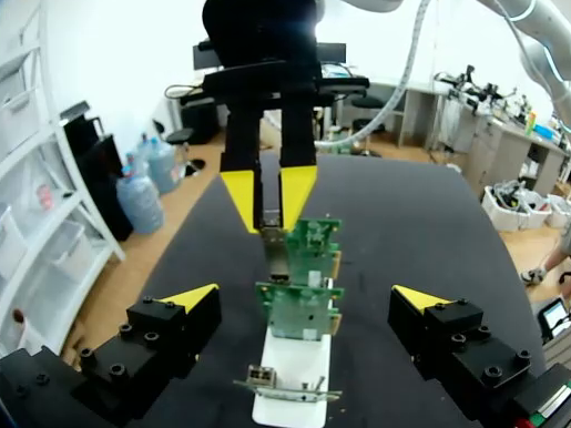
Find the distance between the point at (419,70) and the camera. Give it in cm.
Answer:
195.6 cm from the camera.
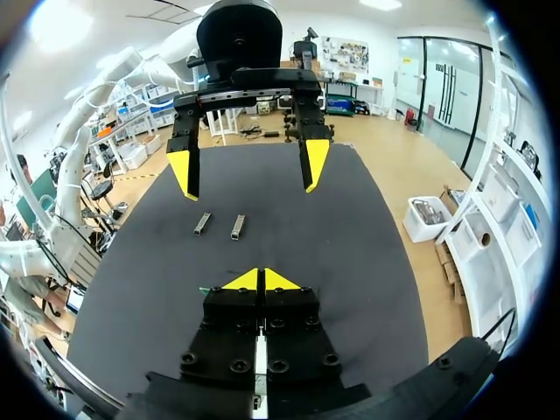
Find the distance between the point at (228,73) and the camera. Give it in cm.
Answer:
13.7 cm from the camera.
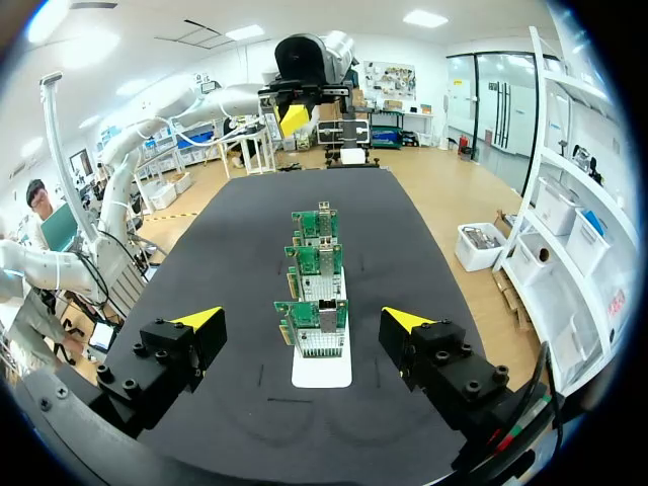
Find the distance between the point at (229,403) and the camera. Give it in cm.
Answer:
21.2 cm from the camera.
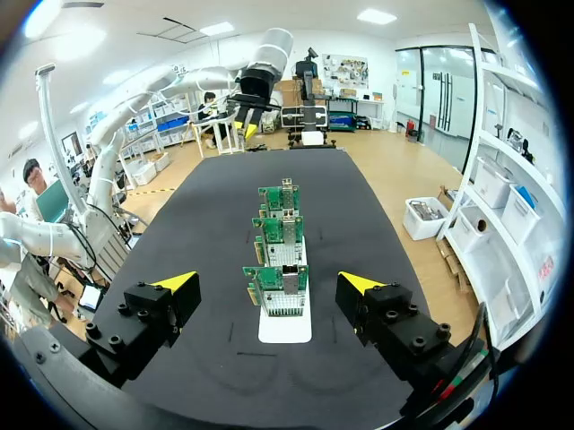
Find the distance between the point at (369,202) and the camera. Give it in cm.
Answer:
47.0 cm from the camera.
